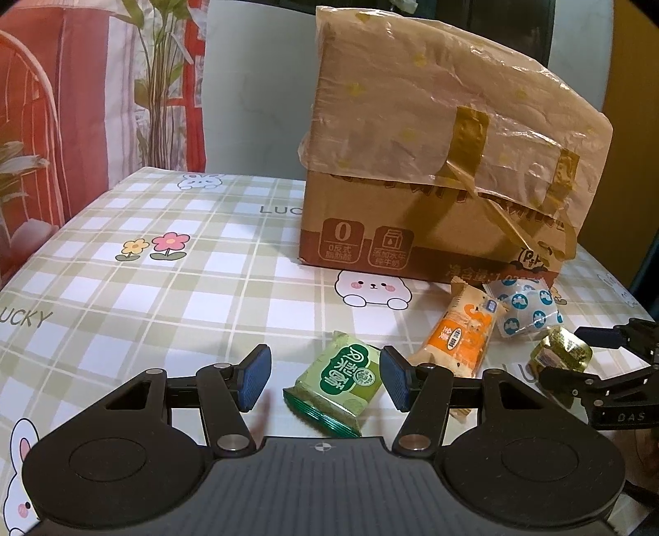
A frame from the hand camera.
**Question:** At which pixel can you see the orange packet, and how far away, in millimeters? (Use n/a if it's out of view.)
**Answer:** <457, 338>, 190mm

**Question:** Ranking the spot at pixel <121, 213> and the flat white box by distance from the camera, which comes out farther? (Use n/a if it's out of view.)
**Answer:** n/a

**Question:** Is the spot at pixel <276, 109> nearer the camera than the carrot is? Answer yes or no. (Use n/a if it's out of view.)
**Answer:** n/a

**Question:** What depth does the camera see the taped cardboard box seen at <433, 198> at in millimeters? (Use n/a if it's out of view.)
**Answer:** 234mm

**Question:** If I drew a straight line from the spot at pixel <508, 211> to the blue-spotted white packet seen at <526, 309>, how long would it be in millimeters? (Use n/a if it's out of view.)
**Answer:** 90mm

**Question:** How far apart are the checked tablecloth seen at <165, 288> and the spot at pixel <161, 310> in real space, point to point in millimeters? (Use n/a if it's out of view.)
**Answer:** 26mm

